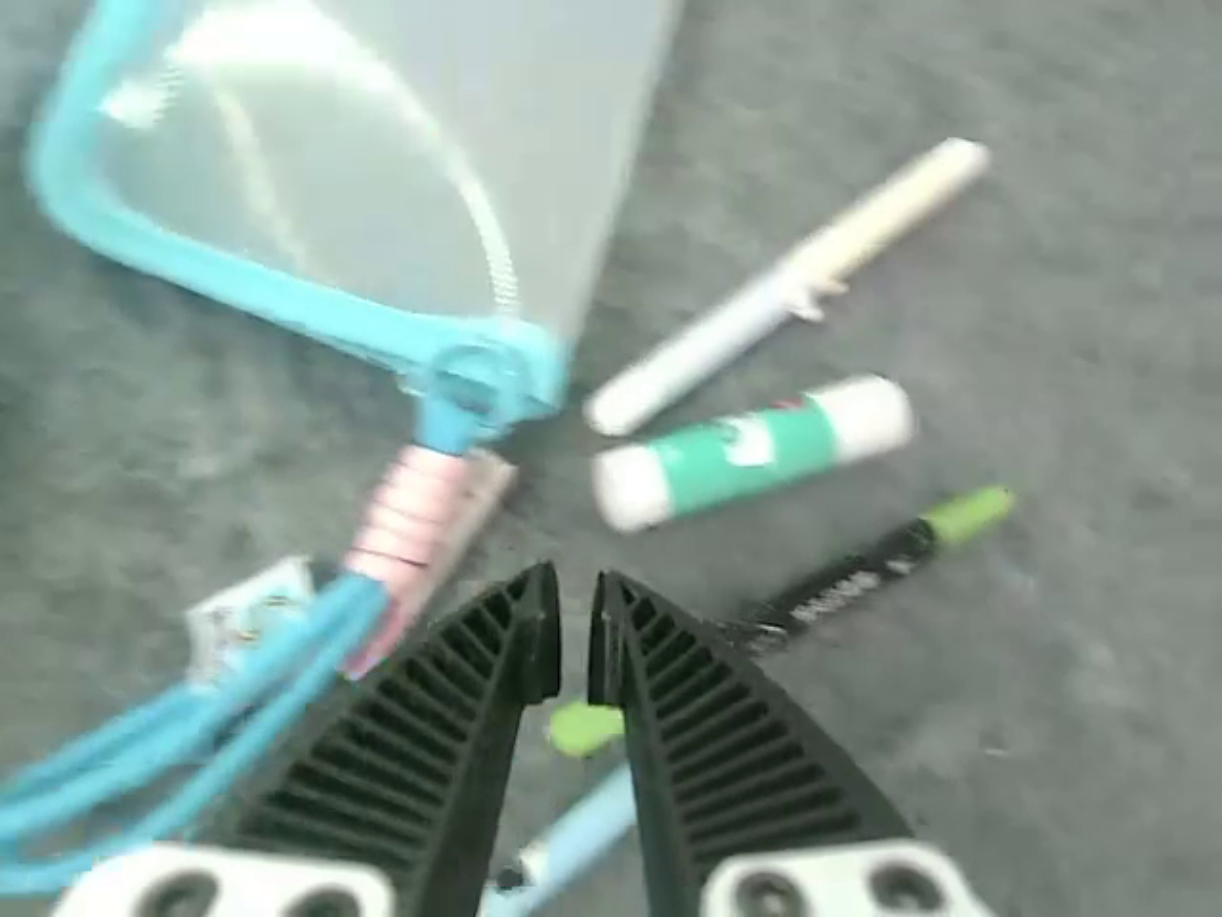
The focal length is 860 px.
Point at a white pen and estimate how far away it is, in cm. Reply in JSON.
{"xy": [821, 262], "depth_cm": 23.7}
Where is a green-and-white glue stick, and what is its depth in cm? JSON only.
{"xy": [694, 469], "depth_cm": 20.8}
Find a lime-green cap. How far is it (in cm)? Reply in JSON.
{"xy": [969, 514], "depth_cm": 23.3}
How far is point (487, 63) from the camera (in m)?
0.234
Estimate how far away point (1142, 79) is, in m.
0.276
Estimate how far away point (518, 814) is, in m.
0.205
